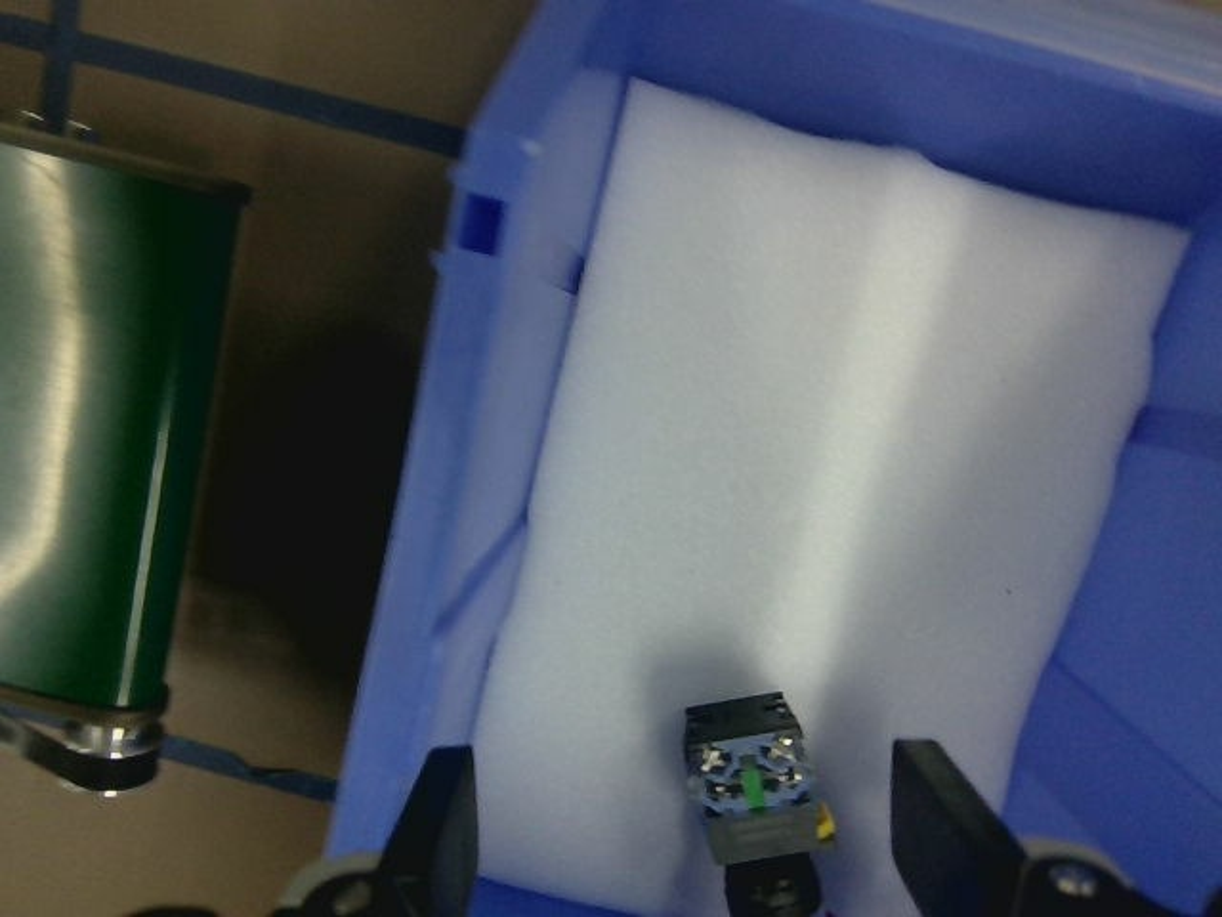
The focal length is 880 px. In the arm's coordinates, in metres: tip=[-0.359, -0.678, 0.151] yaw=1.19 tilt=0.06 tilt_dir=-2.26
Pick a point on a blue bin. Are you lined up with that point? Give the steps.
Blue bin: pixel (1110, 128)
Going straight down, the gripper lands at: (675, 601)
Offset right in the picture: about 0.123 m
Offset up in the picture: about 0.141 m
Picture right, in the arm's axes = (cos(yaw), sin(yaw)) = (cos(1.19), sin(1.19)) = (0.372, 0.928)
Picture up, in the arm's axes = (-sin(yaw), cos(yaw)) = (-0.928, 0.372)
Move = offset right * picture right + offset up * picture up = 0.123 * (0.372, 0.928) + 0.141 * (-0.928, 0.372) = (-0.085, 0.167) m
Goal = tip + move = (-0.359, -0.678) + (-0.085, 0.167) = (-0.444, -0.511) m
Length of the move = sqrt((-0.085)^2 + 0.167^2) = 0.187 m
Lined up (within 0.02 m)? 0.187 >= 0.02, so no
